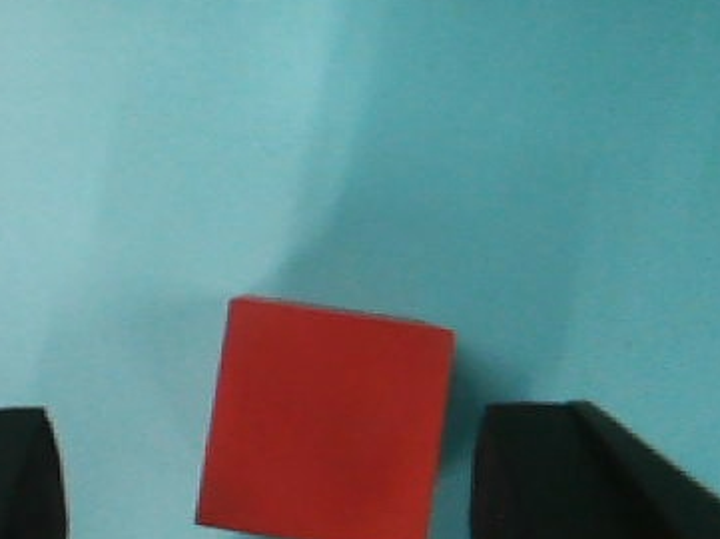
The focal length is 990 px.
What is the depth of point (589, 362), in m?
0.194
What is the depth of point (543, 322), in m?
0.194
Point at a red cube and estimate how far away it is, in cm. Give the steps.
Location: (326, 428)
Endpoints: (212, 410), (441, 444)
Size in the image = sqrt((441 - 212)^2 + (444 - 410)^2) = 232 px
True size: about 3.7 cm
Depth = focal length * true size / size in the image = 990 * 3.7 / 232 = 15.8 cm
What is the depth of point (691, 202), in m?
0.195
